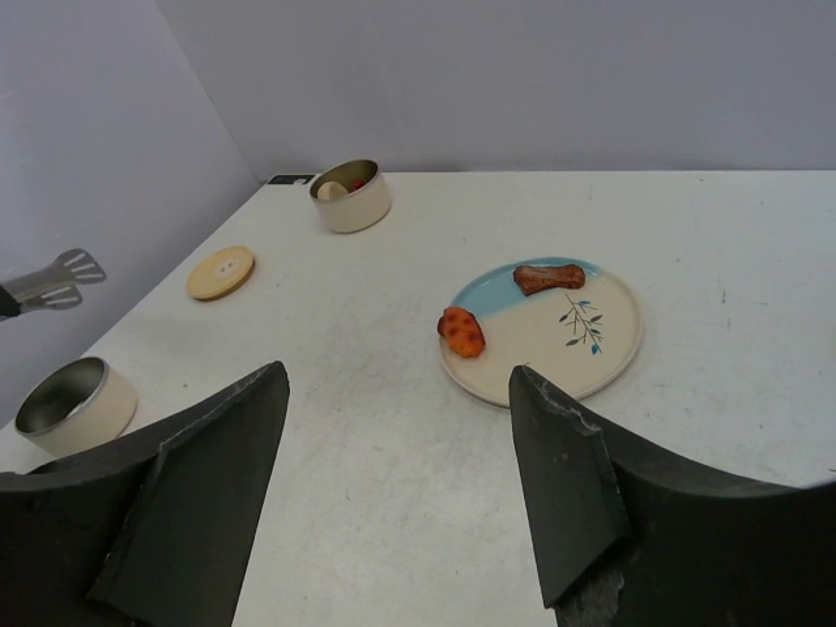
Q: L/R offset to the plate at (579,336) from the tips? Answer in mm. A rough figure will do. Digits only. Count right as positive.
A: 165
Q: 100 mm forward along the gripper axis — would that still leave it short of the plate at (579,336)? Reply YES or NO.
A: YES.
